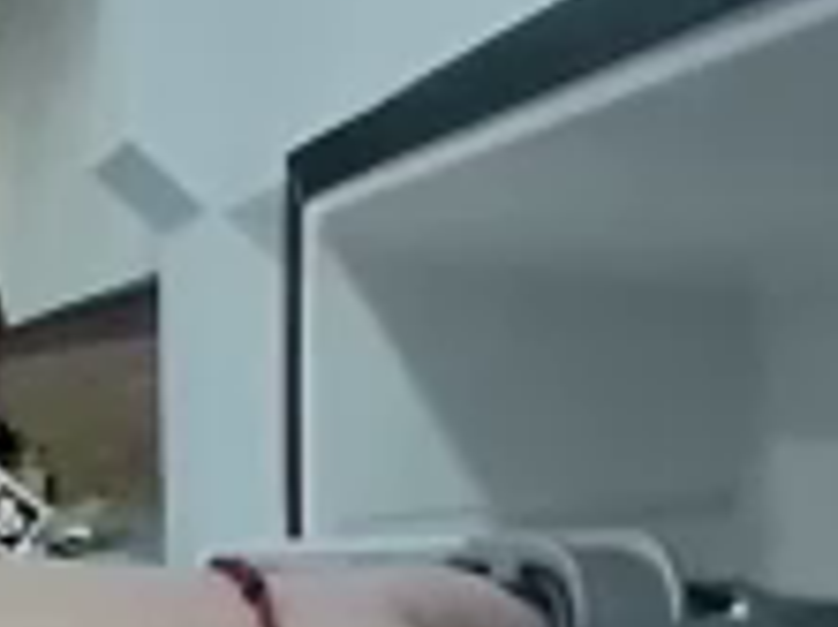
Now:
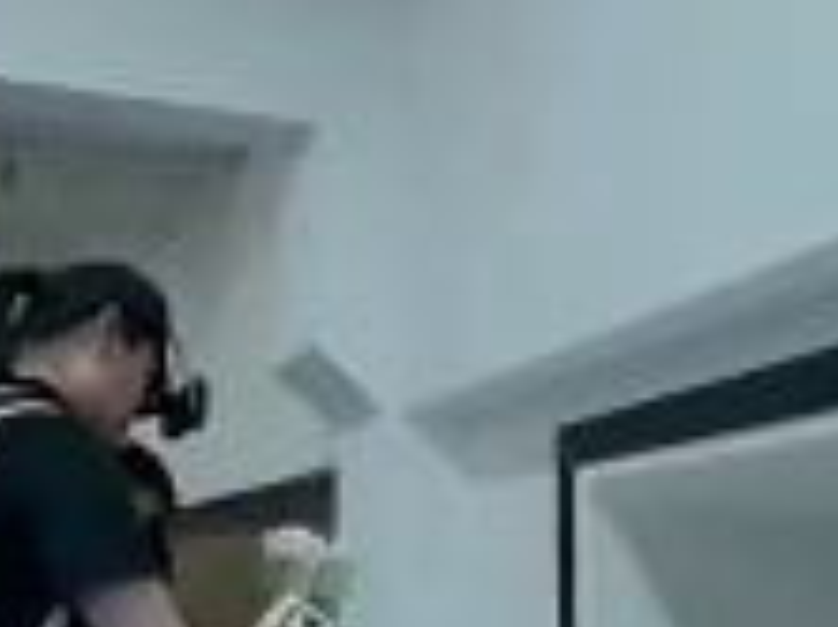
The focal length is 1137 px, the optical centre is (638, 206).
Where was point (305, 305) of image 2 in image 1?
[123, 99]
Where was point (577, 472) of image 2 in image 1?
[306, 206]
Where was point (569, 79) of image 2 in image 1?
out of view
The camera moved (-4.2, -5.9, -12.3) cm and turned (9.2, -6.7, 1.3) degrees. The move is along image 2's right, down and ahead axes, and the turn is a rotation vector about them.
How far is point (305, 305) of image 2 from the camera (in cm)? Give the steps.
In image 1: (123, 99)
Lens distortion: too large to triangulate
Depth ≈ 226.8 cm
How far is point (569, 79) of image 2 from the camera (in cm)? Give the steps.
In image 1: out of view, so can't triangulate
Depth ≈ 173.5 cm
